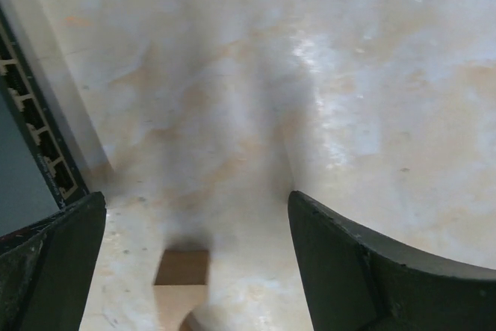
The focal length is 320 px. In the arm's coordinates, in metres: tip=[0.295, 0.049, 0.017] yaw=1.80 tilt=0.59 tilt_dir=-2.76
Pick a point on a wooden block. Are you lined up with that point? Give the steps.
Wooden block: at (181, 291)
Spot straight below the gripper: (197, 193)
Gap right in the picture ≈ -0.004 m
Gap up in the picture ≈ -0.038 m
Picture right, in the arm's axes = (cos(yaw), sin(yaw)) = (cos(1.80), sin(1.80)) = (-0.227, 0.974)
Picture up, in the arm's axes = (-sin(yaw), cos(yaw)) = (-0.974, -0.227)
Move = gap right × picture right + gap up × picture up = -0.004 × (-0.227, 0.974) + (-0.038) × (-0.974, -0.227) = (0.038, 0.005) m
Goal = tip + move = (0.295, 0.049) + (0.038, 0.005) = (0.333, 0.054) m
Distance to move = √(0.038² + 0.005²) = 0.038 m
Lined up (within 0.02 m)? 0.038 ≥ 0.02, so no
